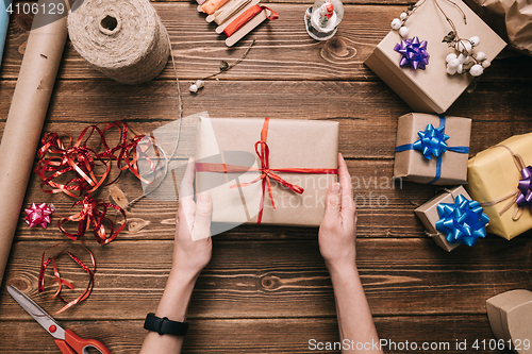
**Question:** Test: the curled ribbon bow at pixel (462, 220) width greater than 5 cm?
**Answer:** Yep.

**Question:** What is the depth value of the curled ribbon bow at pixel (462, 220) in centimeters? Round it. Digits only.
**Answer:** 49

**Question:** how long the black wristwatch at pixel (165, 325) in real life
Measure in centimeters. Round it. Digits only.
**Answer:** 6

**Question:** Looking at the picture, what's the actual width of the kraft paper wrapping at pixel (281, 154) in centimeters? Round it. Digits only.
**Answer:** 19

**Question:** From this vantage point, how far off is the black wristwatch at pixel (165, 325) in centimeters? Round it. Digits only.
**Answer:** 48

